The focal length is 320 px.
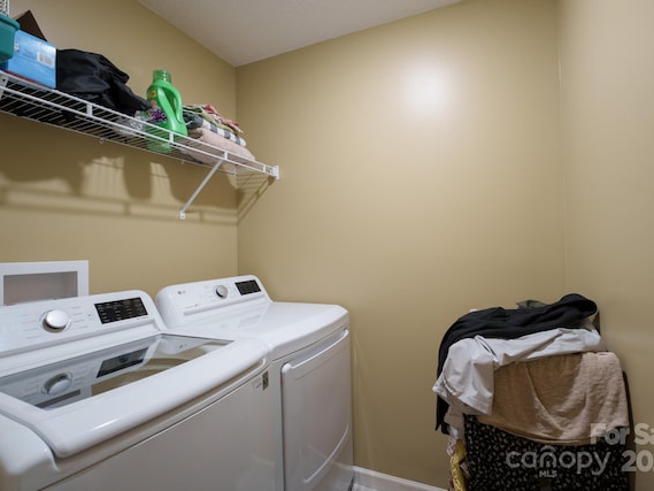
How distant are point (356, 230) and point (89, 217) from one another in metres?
1.26

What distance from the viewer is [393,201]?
174cm

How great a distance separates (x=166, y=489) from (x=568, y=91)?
6.21 feet

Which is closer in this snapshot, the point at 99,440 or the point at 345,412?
the point at 99,440

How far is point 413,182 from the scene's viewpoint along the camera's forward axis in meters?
1.69

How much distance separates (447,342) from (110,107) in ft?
4.89

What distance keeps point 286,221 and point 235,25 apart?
3.69ft

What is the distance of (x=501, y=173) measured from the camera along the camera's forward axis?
59.3 inches

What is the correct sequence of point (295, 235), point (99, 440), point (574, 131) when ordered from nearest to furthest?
point (99, 440), point (574, 131), point (295, 235)

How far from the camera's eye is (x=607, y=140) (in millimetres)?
919

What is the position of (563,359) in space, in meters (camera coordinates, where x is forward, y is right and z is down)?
(0.91, 0.70, 0.34)

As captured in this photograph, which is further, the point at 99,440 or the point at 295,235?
the point at 295,235

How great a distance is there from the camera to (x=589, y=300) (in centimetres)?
101

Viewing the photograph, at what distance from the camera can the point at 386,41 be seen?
1.76 meters

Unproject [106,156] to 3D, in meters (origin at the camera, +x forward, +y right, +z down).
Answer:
(1.48, -0.99, -0.40)

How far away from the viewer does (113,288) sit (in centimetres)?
148

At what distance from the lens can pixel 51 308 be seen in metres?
1.10

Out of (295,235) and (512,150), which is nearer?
(512,150)

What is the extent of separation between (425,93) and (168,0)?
1374mm

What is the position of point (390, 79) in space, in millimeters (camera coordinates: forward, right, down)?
(1744, 354, -915)

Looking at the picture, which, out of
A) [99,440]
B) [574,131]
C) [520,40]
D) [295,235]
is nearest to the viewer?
[99,440]

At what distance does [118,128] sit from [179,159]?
533 mm

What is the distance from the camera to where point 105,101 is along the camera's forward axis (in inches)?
46.2
